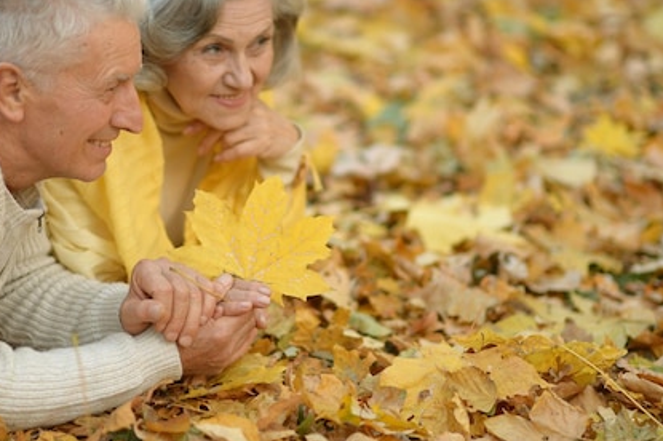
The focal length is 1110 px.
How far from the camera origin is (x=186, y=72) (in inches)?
116

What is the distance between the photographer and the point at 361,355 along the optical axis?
9.49 feet

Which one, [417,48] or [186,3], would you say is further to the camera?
[417,48]

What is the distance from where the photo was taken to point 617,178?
14.3ft

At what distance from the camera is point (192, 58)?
9.63 feet

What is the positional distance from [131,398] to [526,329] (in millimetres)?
1181

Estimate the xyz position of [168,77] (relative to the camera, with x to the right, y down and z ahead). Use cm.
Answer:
(-45, -39, 301)

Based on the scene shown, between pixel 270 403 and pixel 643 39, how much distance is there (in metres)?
3.77

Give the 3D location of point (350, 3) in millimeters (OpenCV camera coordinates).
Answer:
(102, -1144, 5821)

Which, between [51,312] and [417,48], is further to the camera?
[417,48]

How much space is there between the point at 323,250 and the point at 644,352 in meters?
1.14

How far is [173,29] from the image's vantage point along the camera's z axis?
2.87m

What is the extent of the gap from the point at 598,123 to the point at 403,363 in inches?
90.8

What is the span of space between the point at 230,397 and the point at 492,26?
11.6ft

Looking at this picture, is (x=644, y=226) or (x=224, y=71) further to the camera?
(x=644, y=226)

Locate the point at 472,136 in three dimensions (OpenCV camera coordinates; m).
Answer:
(0.57, -0.34, 4.54)

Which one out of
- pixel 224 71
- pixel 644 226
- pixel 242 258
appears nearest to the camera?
pixel 242 258

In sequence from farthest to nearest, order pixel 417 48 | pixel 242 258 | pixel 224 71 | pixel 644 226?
pixel 417 48 → pixel 644 226 → pixel 224 71 → pixel 242 258

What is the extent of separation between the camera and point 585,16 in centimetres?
588

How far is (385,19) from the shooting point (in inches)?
226

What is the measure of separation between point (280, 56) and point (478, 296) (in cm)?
93

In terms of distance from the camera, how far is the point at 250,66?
2.99 m

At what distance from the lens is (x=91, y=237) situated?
293 cm
